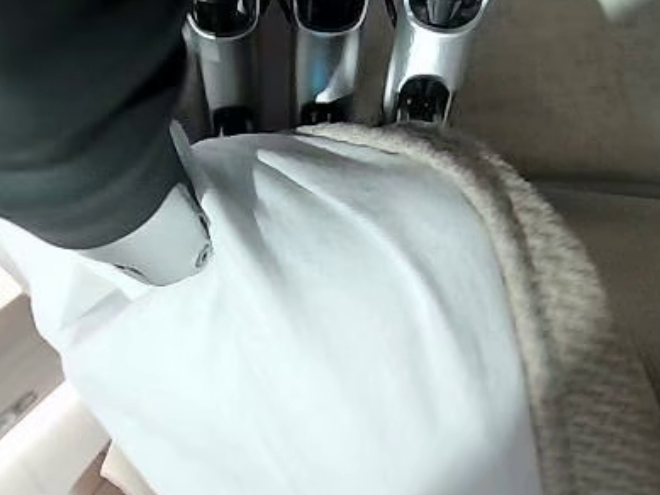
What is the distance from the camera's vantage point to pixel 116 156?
0.07 m

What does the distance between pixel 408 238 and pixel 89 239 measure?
0.05 m

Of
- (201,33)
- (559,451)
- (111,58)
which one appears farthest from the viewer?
(201,33)

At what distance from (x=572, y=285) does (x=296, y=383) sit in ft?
0.16

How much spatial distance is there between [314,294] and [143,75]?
0.05 m

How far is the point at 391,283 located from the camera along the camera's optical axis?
0.09 metres

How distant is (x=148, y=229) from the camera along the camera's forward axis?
0.08m

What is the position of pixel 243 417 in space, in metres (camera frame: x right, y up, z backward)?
(-0.017, -0.033, -0.102)

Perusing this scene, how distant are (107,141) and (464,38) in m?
0.08

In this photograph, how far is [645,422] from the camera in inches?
3.31

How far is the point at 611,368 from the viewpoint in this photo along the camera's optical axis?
9.3 centimetres

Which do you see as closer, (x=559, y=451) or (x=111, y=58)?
(x=111, y=58)

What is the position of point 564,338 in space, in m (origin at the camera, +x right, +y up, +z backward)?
(0.037, -0.015, -0.092)

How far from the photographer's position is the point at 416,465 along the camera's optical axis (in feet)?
0.30

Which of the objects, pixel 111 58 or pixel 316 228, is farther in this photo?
pixel 316 228

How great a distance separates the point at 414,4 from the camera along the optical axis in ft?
0.37

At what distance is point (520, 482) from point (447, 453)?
0.01 meters

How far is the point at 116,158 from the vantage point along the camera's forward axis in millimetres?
68

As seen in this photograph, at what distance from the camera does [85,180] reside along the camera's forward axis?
0.218 feet

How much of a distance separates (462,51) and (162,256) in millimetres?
74

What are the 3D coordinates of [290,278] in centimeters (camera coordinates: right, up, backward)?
(-0.7, -0.5, -9.3)

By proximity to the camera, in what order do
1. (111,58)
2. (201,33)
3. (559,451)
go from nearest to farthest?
1. (111,58)
2. (559,451)
3. (201,33)
